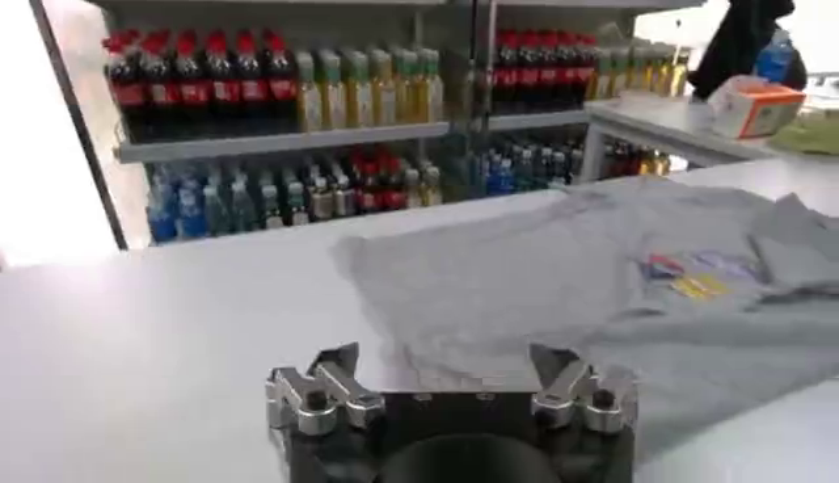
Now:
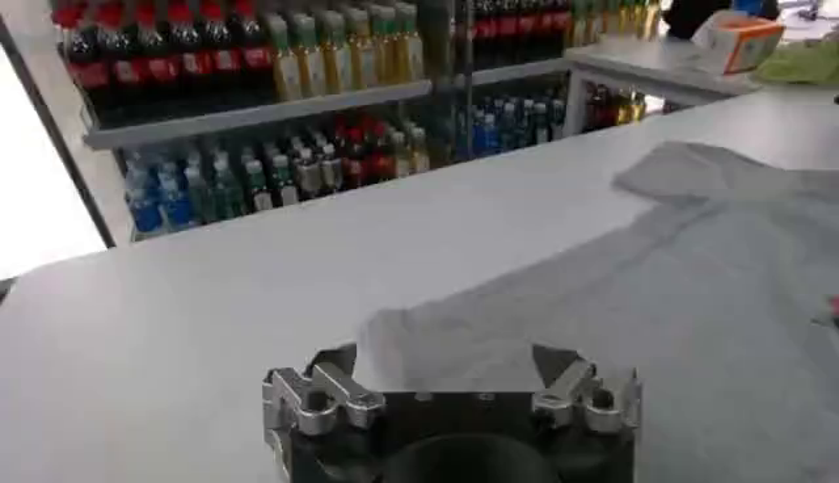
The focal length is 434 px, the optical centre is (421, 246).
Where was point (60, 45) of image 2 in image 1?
[106, 66]
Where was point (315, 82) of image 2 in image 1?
[335, 115]
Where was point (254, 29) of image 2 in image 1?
[283, 63]
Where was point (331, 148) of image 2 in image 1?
[345, 180]
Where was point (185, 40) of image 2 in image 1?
[217, 69]
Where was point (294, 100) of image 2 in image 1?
[314, 131]
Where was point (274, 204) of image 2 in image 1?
[285, 225]
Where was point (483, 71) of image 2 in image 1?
[500, 117]
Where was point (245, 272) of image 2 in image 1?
[205, 290]
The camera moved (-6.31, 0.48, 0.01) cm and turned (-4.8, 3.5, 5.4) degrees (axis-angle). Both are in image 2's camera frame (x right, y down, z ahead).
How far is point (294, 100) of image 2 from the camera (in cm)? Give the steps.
Same point in image 1: (314, 131)
Lens distortion: small
Without the rotation = (314, 131) rotated by (4.8, -3.5, -5.4) degrees = (270, 101)
Disparity in x = 270 - 294 = -24 px
Pixels from centre = 270 - 421 = -151 px
Depth = (focal length * move right - pixels from centre * move ahead) / disparity = (434 * (-6.31) - (-151) * 0.01) / (-24) = (-2738.54 - (-1.51)) / (-24) = -2737.03 / (-24) = 114.0 cm
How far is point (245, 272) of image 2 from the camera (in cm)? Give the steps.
Same point in image 1: (205, 290)
Lens distortion: small
Without the rotation = (205, 290) rotated by (4.8, -3.5, -5.4) degrees = (176, 276)
Disparity in x = 176 - 245 = -69 px
Pixels from centre = 176 - 421 = -245 px
Depth = (focal length * move right - pixels from centre * move ahead) / disparity = (434 * (-6.31) - (-245) * 0.01) / (-69) = (-2738.54 - (-2.45)) / (-69) = -2736.09 / (-69) = 39.7 cm
